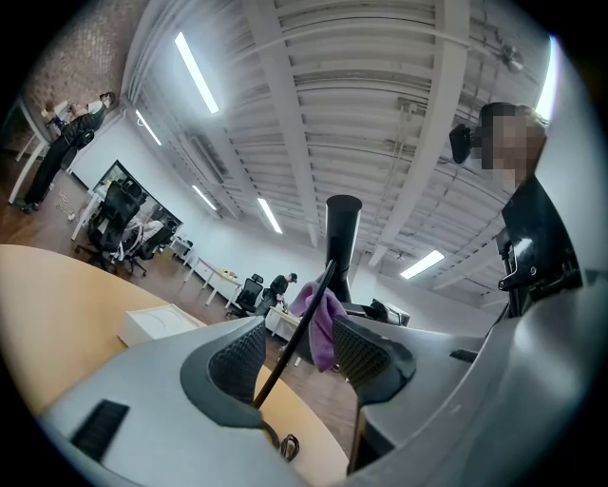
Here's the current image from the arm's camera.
* **the spot at column 265, row 174 camera depth:** 2.81 m.
* **distance from camera to the spot at column 233, row 233:** 4.45 m.
* **the spot at column 342, row 145 or the spot at column 218, row 302 in front:** The spot at column 342, row 145.
* **range to the spot at column 365, row 263:** 3.32 m.
* **distance from camera to the spot at column 322, row 222:** 3.39 m.
